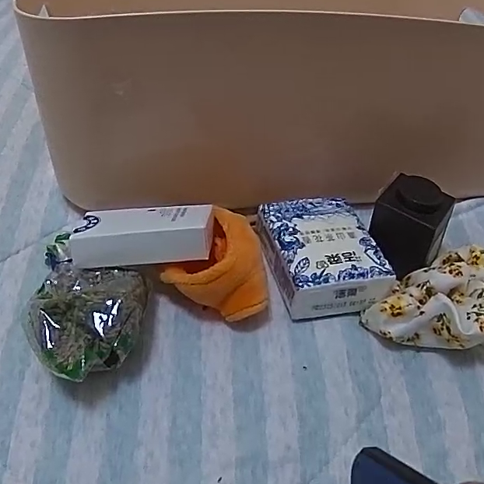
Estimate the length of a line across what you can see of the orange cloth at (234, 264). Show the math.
True size ≈ 3.8 cm
Endpoints: (198, 305), (258, 238)
Apparent size = √((258 − 198)² + (305 − 238)²) = 90 px
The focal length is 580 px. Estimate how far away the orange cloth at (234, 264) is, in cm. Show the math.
Distance from the camera = focal length × true size / apparent size = 580 × 3.8 / 90 = 24.5 cm
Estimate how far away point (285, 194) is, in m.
0.284
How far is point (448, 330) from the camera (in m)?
0.218
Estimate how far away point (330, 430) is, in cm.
21.1
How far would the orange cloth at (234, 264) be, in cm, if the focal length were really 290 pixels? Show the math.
Distance from the camera = focal length × true size / apparent size = 290 × 3.8 / 90 = 12.2 cm
